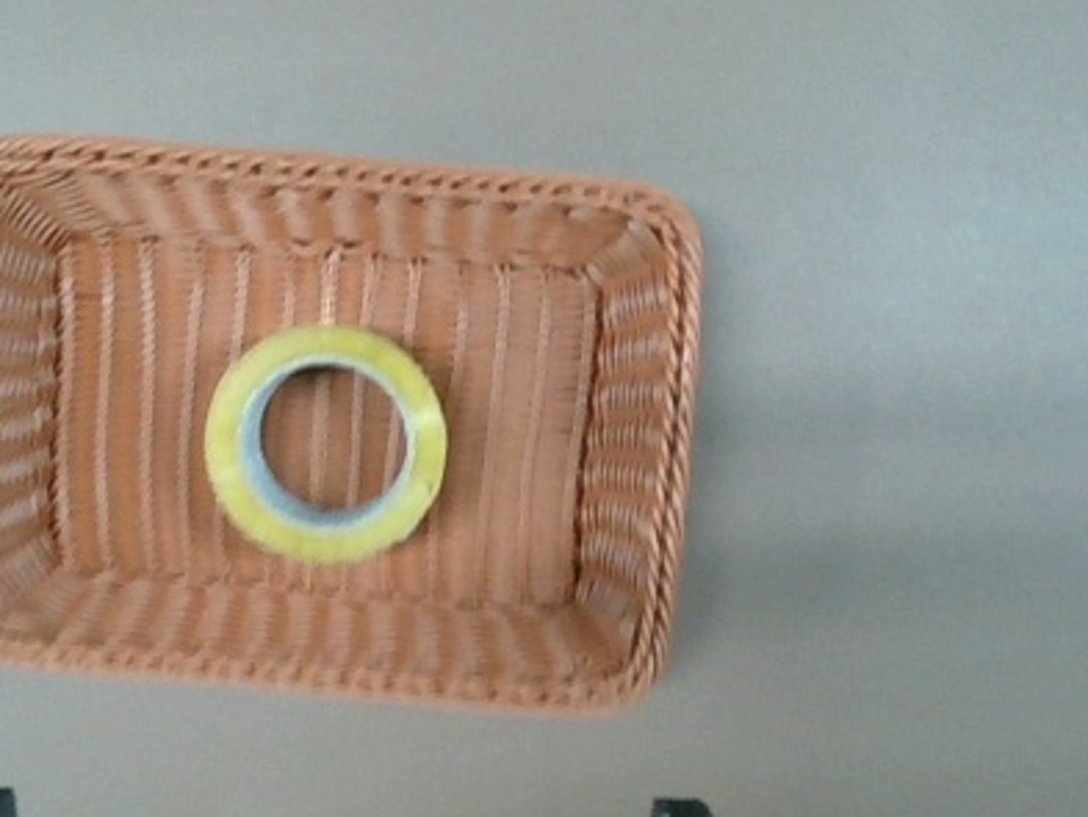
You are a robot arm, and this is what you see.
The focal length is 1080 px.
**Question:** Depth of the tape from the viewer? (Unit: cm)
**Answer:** About 51.8 centimeters.

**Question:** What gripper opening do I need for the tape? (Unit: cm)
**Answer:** I'd estimate 11.5 centimeters.

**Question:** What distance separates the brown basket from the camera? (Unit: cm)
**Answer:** I'd say 54.4 centimeters.

